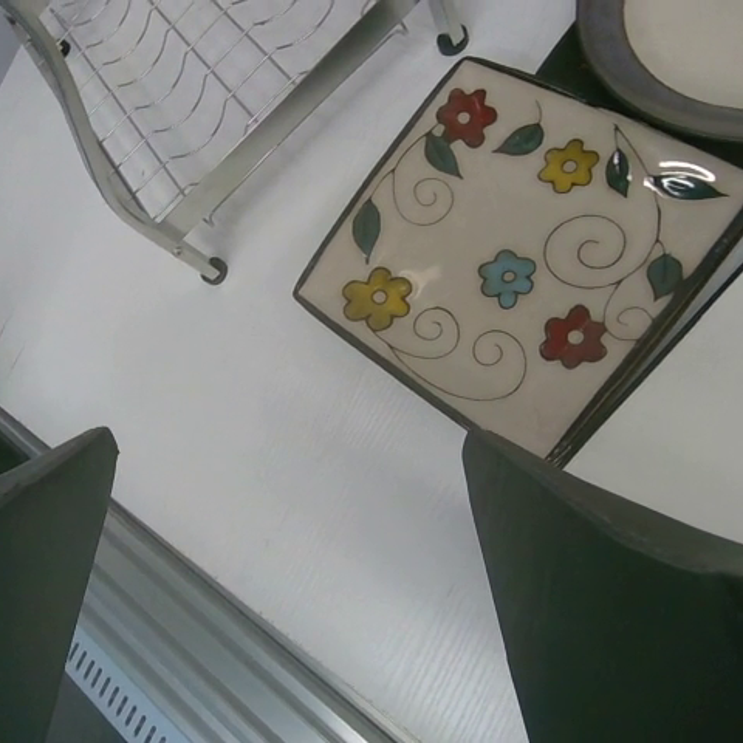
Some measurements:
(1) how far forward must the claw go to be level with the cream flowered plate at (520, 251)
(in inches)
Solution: The cream flowered plate at (520, 251) is 9.0 inches ahead.
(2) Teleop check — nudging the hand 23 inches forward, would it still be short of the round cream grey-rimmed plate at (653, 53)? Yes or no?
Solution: No
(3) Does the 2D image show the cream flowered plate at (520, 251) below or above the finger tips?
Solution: In the 2D image, the cream flowered plate at (520, 251) is above the finger tips.
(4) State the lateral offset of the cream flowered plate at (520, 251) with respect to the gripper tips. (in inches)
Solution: Approximately 5.9 inches right.
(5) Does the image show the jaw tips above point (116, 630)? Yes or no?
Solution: Yes.
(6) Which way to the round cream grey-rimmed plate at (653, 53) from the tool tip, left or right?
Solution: Going by the photo, right.
